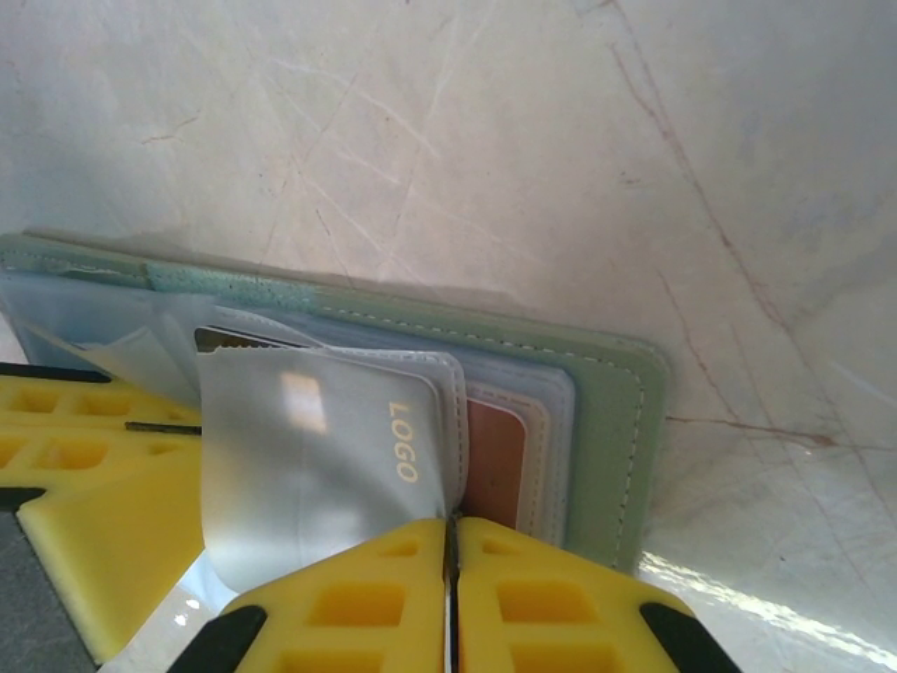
Which vertical image direction should the gripper follow to keep its distance from the orange-brown card near (495,457)?

down

Looking at the image, is the grey credit card marked LOGO near (314,447) to the left or to the right of the gripper's fingertips?

left

Tell me whether the orange-brown card near (495,457) is left or right of the grey credit card marked LOGO near (314,447) in the image.

right

